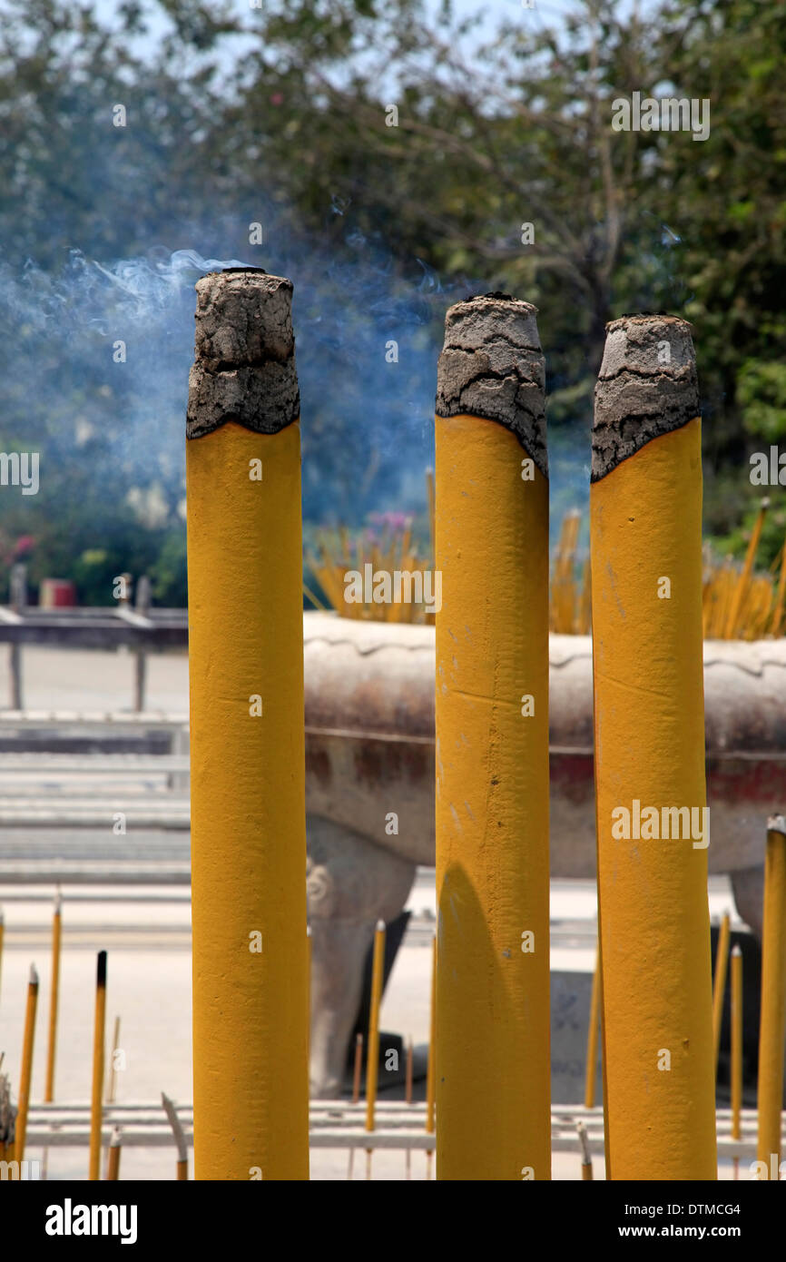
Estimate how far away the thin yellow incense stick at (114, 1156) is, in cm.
310.0
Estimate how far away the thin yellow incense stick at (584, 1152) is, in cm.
317.8
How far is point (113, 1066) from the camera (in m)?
5.430
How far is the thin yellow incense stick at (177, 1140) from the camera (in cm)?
292.6
